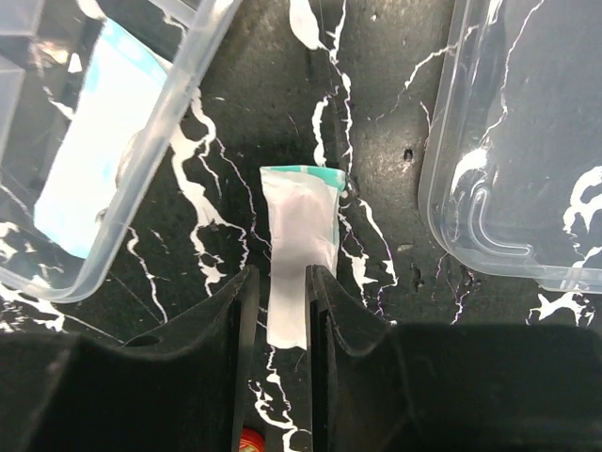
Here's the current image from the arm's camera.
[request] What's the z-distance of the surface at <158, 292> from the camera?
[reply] 171 mm
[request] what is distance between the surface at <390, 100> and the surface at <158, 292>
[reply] 129 mm
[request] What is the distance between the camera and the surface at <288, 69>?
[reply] 125 mm
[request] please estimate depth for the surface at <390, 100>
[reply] 127 mm
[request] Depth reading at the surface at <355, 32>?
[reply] 119 mm
